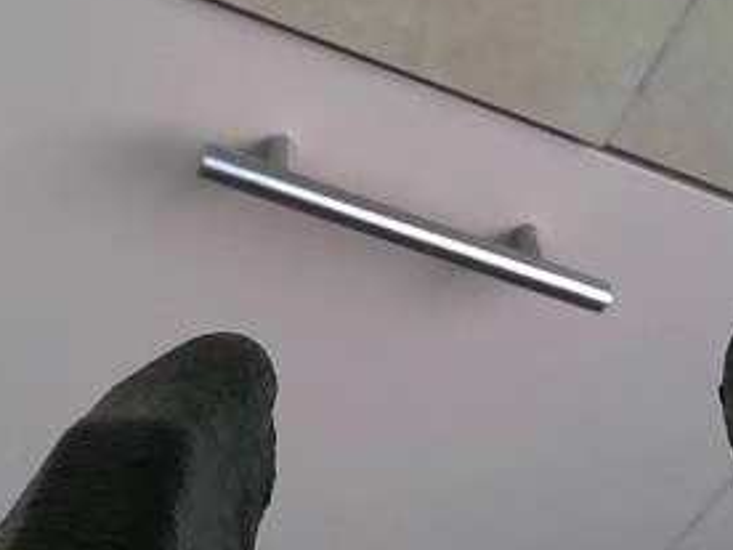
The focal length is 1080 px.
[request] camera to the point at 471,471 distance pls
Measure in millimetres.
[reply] 466
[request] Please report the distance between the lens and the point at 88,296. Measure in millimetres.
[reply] 399
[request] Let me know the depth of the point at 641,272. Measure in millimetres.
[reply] 405
